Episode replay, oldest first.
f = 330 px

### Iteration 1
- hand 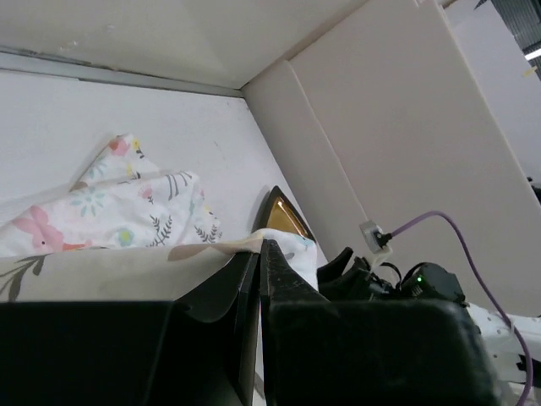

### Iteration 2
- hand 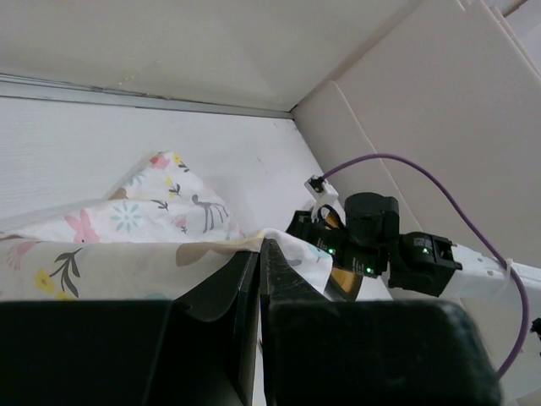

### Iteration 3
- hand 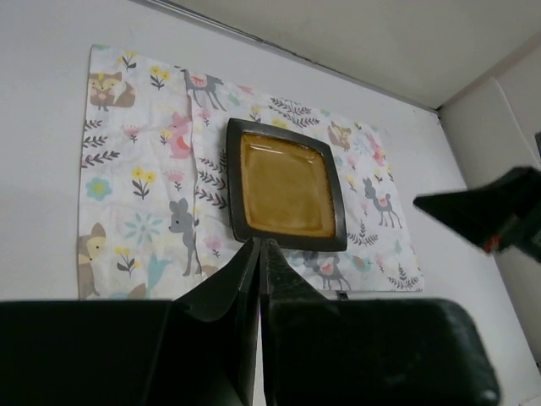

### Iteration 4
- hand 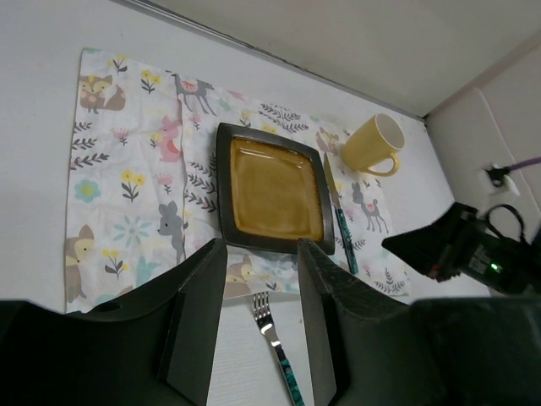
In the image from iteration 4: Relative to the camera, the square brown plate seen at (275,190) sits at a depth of 52 cm.

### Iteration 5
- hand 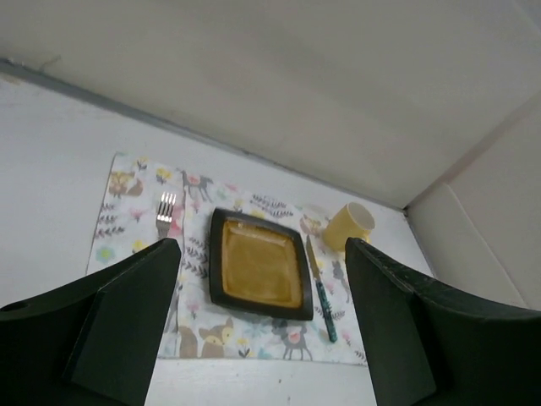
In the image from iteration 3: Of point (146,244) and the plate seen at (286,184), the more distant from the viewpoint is the plate seen at (286,184).
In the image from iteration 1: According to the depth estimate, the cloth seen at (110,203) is 40 cm from the camera.
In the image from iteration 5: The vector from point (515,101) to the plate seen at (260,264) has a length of 79 cm.
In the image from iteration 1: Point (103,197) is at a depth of 40 cm.
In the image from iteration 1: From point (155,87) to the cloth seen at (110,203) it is 29 cm.
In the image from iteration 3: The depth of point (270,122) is 55 cm.
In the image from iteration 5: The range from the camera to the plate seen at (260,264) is 60 cm.
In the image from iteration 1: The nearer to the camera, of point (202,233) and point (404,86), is point (202,233).
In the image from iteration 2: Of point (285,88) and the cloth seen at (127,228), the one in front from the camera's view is the cloth seen at (127,228).
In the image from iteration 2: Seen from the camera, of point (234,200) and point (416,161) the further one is point (416,161).
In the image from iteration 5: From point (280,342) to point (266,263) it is 14 cm.
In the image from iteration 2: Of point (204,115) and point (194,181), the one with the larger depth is point (204,115).
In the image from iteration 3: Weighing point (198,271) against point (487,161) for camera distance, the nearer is point (198,271).
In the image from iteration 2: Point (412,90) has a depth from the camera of 83 cm.
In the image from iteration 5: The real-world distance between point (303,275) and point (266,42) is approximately 45 cm.
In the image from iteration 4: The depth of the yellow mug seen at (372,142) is 59 cm.
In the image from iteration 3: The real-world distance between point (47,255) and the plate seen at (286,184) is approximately 32 cm.
